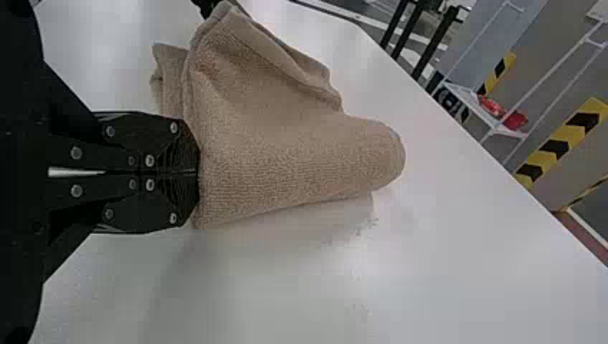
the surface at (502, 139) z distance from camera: 201.8 cm
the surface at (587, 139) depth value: 177.8 cm
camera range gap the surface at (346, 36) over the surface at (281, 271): 52.1 cm
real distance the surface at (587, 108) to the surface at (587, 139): 23.0 cm
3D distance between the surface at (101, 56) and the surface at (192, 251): 27.8 cm
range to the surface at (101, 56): 34.5 cm
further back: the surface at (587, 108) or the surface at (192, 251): the surface at (587, 108)
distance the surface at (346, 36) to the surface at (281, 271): 65.6 cm
